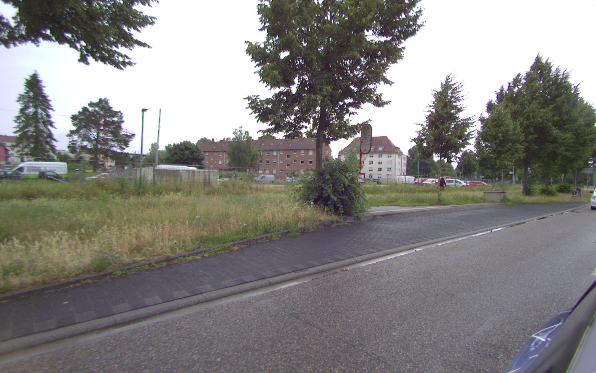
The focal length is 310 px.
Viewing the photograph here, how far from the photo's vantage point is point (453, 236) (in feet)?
27.9

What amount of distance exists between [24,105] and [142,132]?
59856mm

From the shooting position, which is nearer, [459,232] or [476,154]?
[459,232]

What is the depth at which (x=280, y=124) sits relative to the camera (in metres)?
10.2

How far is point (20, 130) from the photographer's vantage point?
186 ft

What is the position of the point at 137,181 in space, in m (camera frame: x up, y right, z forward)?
(0.07, -8.27, 16.21)

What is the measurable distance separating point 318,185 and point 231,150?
67032 mm

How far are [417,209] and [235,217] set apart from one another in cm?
875

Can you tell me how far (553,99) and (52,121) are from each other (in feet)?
256

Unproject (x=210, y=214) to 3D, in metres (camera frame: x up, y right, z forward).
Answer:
(-0.87, -2.43, 8.98)

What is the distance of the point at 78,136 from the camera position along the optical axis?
6863 centimetres

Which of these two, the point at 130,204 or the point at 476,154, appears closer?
the point at 130,204

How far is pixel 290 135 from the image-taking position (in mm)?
10459

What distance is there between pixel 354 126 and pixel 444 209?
6.11 metres

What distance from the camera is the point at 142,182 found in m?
17.9

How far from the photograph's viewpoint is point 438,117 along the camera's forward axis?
1763 centimetres

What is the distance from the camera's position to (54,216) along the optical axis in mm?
7580

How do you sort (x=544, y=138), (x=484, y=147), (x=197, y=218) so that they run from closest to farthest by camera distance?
(x=197, y=218)
(x=484, y=147)
(x=544, y=138)

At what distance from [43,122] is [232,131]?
36.8 metres

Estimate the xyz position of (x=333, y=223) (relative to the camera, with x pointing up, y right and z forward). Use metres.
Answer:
(-1.20, 1.20, 9.42)

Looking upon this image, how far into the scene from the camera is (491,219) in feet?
41.2

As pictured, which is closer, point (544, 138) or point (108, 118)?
point (544, 138)

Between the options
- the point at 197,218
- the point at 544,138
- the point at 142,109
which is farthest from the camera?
the point at 544,138
